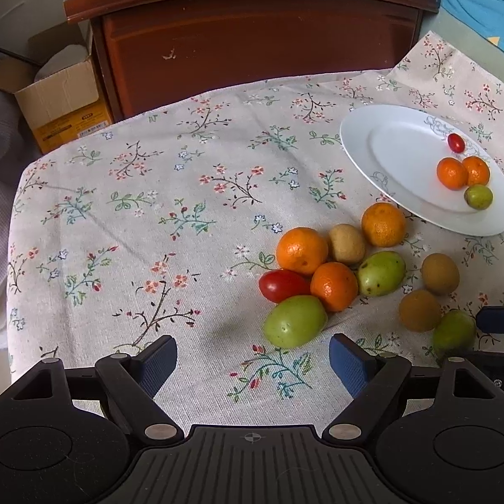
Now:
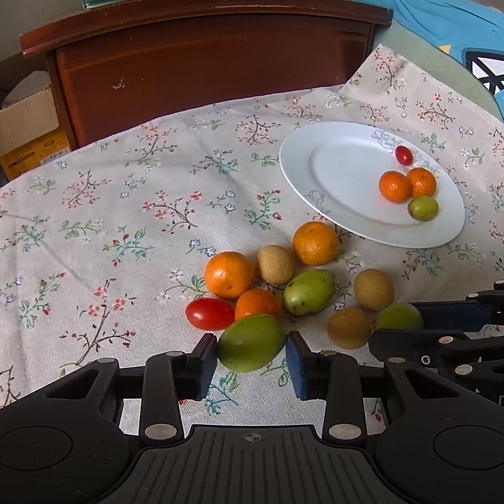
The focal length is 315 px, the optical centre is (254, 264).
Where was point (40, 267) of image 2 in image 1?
[87, 240]
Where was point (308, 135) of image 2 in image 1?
[365, 116]
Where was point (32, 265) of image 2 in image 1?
[79, 238]
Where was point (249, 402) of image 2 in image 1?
[322, 385]
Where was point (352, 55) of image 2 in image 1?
[400, 40]
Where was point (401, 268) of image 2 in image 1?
[461, 254]
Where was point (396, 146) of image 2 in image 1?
[448, 133]
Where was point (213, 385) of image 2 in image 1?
[286, 367]
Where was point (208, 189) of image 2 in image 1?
[269, 165]
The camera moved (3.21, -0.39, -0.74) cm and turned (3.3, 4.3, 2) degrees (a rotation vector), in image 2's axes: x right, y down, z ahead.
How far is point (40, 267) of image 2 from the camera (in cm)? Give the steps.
In image 1: (87, 240)
Lens distortion: too large to triangulate
Depth ≈ 22.2 cm
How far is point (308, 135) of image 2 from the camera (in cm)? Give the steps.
In image 1: (365, 116)
Lens distortion: too large to triangulate
Depth ≈ 33.1 cm
